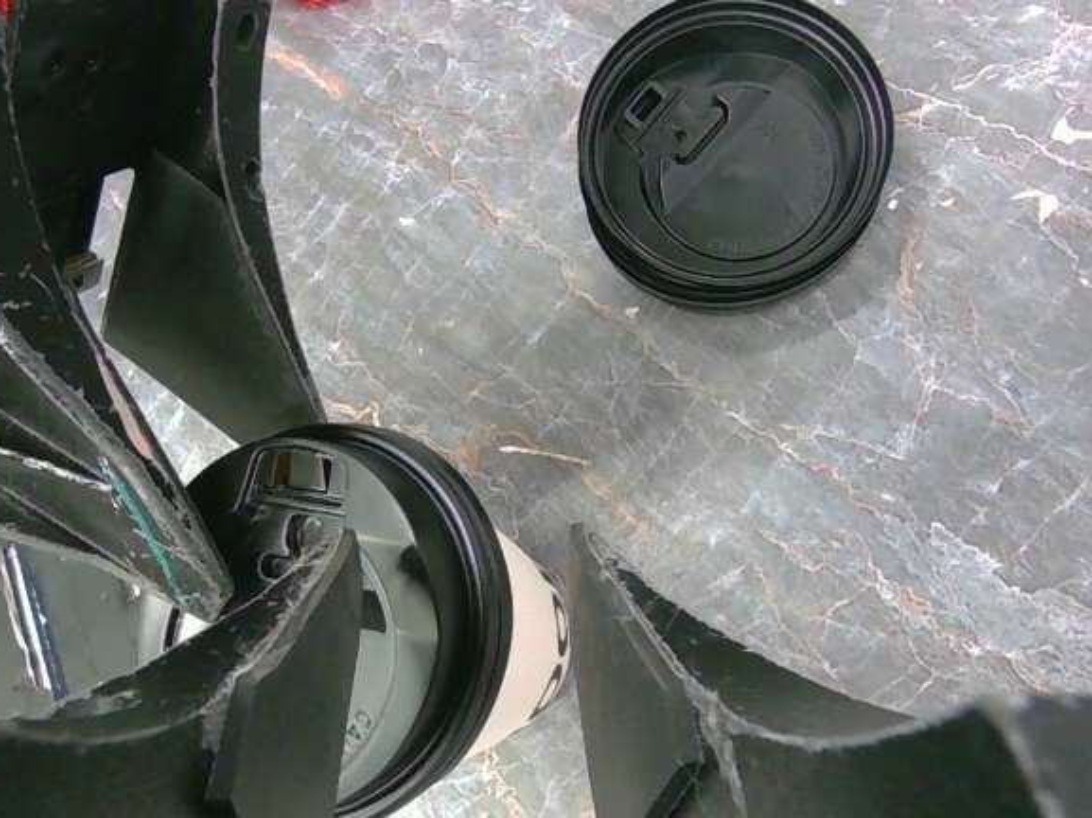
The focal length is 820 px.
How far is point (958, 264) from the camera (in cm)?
25.3
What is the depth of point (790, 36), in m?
0.251
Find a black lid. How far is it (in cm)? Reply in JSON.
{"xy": [733, 108], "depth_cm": 25.7}
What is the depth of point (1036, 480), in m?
0.231
